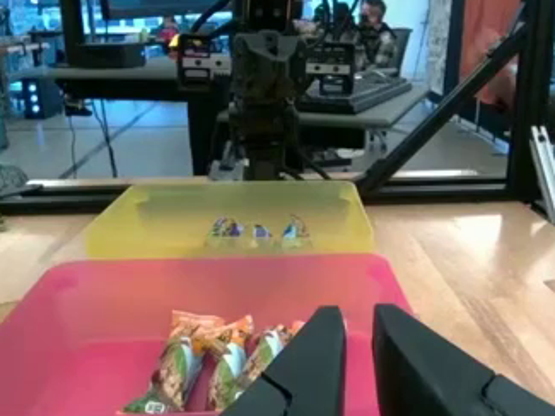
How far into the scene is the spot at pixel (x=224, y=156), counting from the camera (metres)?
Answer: Around 0.85 metres.
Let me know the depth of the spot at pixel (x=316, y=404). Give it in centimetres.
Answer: Around 7 centimetres.
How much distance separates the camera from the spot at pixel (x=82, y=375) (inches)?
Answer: Around 16 inches.
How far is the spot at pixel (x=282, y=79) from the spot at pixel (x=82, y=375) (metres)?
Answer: Around 0.31 metres.
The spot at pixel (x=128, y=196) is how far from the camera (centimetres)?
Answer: Around 62 centimetres.
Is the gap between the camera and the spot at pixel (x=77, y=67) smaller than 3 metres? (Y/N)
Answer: Y.
